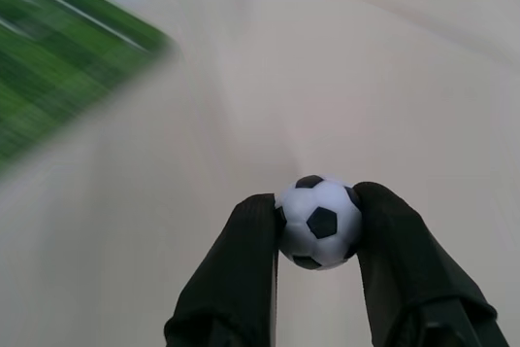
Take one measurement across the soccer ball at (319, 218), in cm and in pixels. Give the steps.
Real size ≈ 2.1 cm
Edge pixels: (315, 176), (324, 268)
Apparent size = √((324 − 315)² + (268 − 176)²) = 92 px
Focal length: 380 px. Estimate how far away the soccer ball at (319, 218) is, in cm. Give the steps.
Depth = focal length × real size / apparent size = 380 × 2.1 / 92 = 8.7 cm
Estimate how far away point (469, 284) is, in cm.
6.4
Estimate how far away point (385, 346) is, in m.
0.066
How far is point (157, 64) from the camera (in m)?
0.195
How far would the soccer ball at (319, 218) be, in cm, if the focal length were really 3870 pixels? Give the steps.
Depth = focal length × real size / apparent size = 3870 × 2.1 / 92 = 88.3 cm
